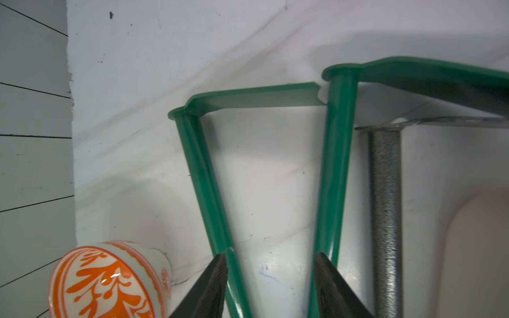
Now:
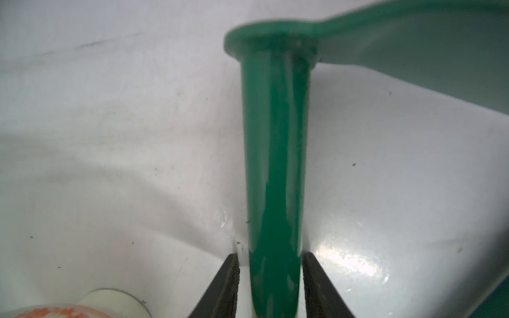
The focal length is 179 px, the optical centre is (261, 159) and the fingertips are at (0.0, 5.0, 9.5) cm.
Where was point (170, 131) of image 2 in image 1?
[165, 155]
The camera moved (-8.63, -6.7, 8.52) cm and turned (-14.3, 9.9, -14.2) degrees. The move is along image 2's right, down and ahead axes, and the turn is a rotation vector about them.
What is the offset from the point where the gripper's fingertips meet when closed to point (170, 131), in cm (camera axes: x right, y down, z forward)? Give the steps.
Same point in image 1: (165, 155)
Lens distortion: small
With the camera's turn undone = (165, 155) rotated by (14.3, -9.9, 14.2) degrees = (124, 73)
Disparity in y = 73 − 131 = -58 px
Pixels from centre = 73 − 159 = -86 px
Depth = (focal length × move down − pixels from centre × move ahead) / disparity = (179 × (-6.7) − (-86) × 8.52) / (-58) = (-1199.3 − (-732.72)) / (-58) = -466.58 / (-58) = 8.0 cm
Right of the camera = (x − centre x) × depth / focal length = (170 − 261) × 8.0 / 179 = -4.1 cm
Down from the camera = (y − centre y) × depth / focal length = (131 − 159) × 8.0 / 179 = -1.3 cm
From the fingertips = (right, down, depth) − fingertips = (-4.1, -1.3, 8.0) − (0.0, 5.0, 9.5) = (-4.1, -6.3, -1.5) cm
If I closed now, would that point be between the fingertips? no
